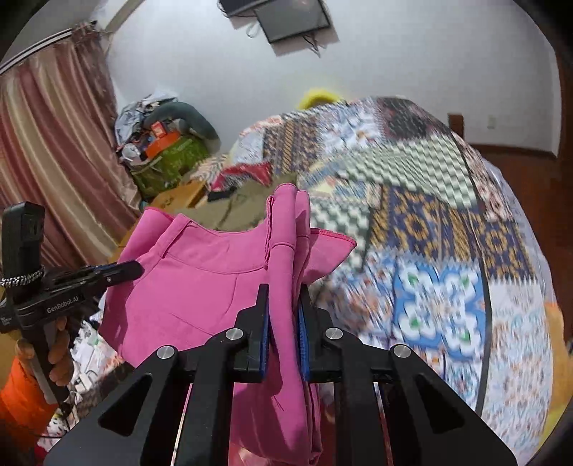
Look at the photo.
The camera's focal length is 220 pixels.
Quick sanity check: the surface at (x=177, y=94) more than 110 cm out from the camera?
yes

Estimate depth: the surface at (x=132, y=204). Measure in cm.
approx. 153.5 cm

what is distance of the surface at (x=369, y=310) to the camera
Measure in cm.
approx. 21.4 cm

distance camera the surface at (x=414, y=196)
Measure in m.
approx. 0.305 m

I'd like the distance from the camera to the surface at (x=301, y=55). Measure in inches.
approx. 40.5 in

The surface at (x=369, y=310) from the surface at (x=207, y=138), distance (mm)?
approx. 1795 mm

